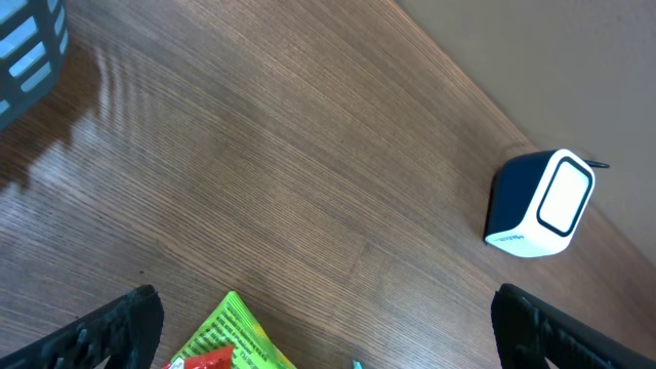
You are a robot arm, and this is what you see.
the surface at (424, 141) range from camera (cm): 40
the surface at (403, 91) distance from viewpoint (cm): 40
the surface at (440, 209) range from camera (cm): 39
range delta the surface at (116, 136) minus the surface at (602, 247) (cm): -31
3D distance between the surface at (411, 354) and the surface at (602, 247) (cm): 44
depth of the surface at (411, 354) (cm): 34
